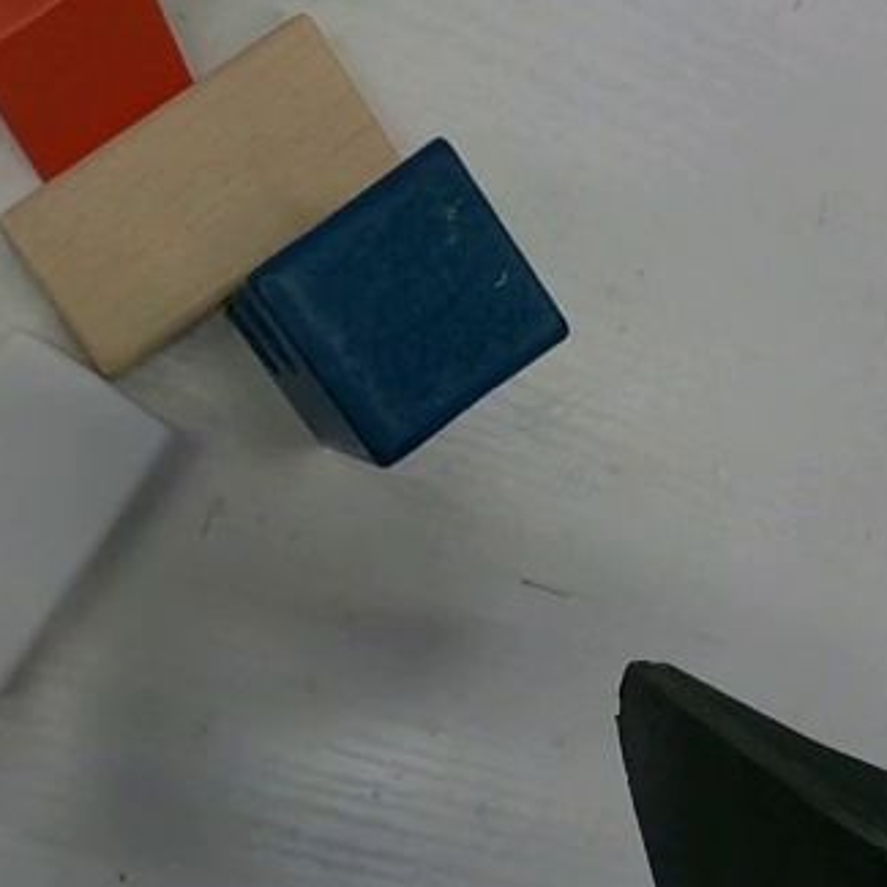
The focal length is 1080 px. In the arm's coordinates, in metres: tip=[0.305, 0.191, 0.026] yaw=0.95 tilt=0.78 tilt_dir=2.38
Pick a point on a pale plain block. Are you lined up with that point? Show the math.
Pale plain block: pixel (151, 230)
Spot straight below the gripper: (278, 612)
Error right in the picture: about -0.021 m
Error up in the picture: about 0.064 m
Picture right, in the arm's axes = (cos(yaw), sin(yaw)) = (cos(0.95), sin(0.95)) = (0.582, 0.813)
Picture up, in the arm's axes = (-sin(yaw), cos(yaw)) = (-0.813, 0.582)
Move = error right * picture right + error up * picture up = -0.021 * (0.582, 0.813) + 0.064 * (-0.813, 0.582) = (-0.064, 0.020) m
Goal = tip + move = (0.305, 0.191) + (-0.064, 0.020) = (0.241, 0.211) m
Distance to move = sqrt((-0.064)^2 + 0.020^2) = 0.067 m
Lined up (within 0.02 m)? 0.067 >= 0.02, so no
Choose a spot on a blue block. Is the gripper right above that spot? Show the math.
Blue block: pixel (408, 307)
Spot straight below the gripper: (278, 612)
Error right in the picture: about 0.010 m
Error up in the picture: about 0.048 m
Picture right, in the arm's axes = (cos(yaw), sin(yaw)) = (cos(0.95), sin(0.95)) = (0.582, 0.813)
Picture up, in the arm's axes = (-sin(yaw), cos(yaw)) = (-0.813, 0.582)
Move = error right * picture right + error up * picture up = 0.010 * (0.582, 0.813) + 0.048 * (-0.813, 0.582) = (-0.033, 0.036) m
Goal = tip + move = (0.305, 0.191) + (-0.033, 0.036) = (0.272, 0.227) m
Distance to move = sqrt((-0.033)^2 + 0.036^2) = 0.049 m
Lined up (within 0.02 m)? 0.049 >= 0.02, so no
